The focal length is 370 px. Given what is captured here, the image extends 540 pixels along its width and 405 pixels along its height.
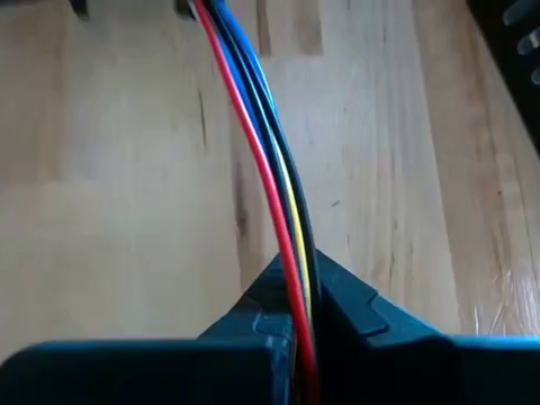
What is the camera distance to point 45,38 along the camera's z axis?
0.136 metres

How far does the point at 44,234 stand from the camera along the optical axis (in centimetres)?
12.6

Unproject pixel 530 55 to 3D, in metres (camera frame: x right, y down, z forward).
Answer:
(0.108, -0.061, 0.150)

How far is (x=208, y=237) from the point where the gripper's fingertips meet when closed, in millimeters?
41

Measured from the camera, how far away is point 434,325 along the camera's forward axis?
0.141 metres

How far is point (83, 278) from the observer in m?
0.125

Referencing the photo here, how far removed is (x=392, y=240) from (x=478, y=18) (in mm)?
110

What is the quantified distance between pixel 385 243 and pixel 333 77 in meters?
0.071

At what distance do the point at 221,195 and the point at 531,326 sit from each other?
135 mm

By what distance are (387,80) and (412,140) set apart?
27mm

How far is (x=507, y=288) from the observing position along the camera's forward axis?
0.147 meters

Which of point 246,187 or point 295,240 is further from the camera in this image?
point 246,187

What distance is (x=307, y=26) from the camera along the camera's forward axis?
0.152 metres

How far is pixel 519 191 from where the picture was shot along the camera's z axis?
154mm

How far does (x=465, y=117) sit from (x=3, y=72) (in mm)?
183

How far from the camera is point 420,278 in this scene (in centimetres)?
14.3

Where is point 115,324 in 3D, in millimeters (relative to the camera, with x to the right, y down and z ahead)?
(-53, 42, 125)

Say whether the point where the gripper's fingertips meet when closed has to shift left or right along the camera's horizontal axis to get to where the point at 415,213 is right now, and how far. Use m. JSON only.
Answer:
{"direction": "right", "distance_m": 0.049}

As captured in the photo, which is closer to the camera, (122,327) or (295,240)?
(295,240)

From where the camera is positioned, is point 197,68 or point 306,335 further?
point 197,68

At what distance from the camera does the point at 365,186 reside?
0.145 metres

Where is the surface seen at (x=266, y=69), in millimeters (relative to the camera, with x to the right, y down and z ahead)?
(-2, -54, 147)

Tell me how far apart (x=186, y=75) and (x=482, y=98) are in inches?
4.97

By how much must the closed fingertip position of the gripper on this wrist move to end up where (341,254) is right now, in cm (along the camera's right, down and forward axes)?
(1.7, 0.1, 3.0)

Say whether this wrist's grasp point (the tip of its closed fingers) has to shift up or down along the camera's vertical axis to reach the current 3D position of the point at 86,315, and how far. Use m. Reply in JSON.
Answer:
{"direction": "down", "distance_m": 0.020}
